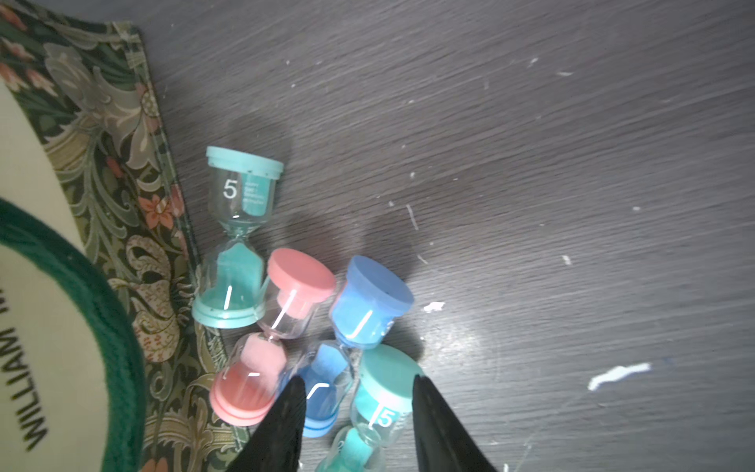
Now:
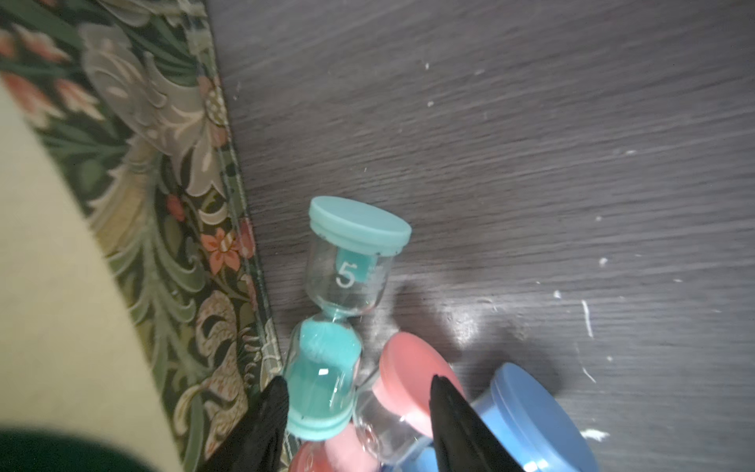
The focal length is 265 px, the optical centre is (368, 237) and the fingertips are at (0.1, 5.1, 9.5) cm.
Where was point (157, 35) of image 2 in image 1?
[103, 56]
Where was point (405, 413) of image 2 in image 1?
[291, 291]
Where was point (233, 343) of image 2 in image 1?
[166, 281]
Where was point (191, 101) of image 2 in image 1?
[130, 101]
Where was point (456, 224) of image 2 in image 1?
[321, 164]
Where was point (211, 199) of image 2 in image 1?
[147, 172]
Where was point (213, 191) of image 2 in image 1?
[149, 166]
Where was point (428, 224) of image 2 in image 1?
[304, 167]
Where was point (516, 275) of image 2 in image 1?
[364, 194]
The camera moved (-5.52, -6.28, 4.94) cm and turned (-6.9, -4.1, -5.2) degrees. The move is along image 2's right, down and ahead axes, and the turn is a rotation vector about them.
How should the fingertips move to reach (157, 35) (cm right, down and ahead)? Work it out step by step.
Match in image 1: (103, 56)
Lens distortion: small, but non-square pixels can throw off triangulation
Depth by eye ≈ 12.9 cm
Right of the camera ≈ -10.3 cm
Down from the camera ≈ -9.2 cm
From the fingertips = (right, down, depth) - fingertips = (-10.3, -9.2, 12.9) - (0.1, 5.1, 9.5) = (-10.4, -14.3, 3.4) cm
Between the fingers? no
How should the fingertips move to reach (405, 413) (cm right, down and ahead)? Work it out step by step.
Match in image 1: (291, 291)
Lens distortion: small
With the camera's turn undone = (291, 291) rotated by (6.9, 4.1, 5.2) degrees = (309, 252)
Shift in y = 252 - 413 = -161 px
Pixels from centre = 252 - 237 = 15 px
Depth = (focal length × move down - pixels from centre × move ahead) / shift = (265 × (-6.28) - 15 × 4.94) / (-161) = (-1664.2 - 74.1) / (-161) = -1738.3 / (-161) = 10.8 cm
Right of the camera ≈ 1.5 cm
Down from the camera ≈ 6.8 cm
From the fingertips = (right, down, depth) - fingertips = (1.5, 6.8, 10.8) - (0.1, 5.1, 9.5) = (1.4, 1.7, 1.3) cm
Between the fingers? no
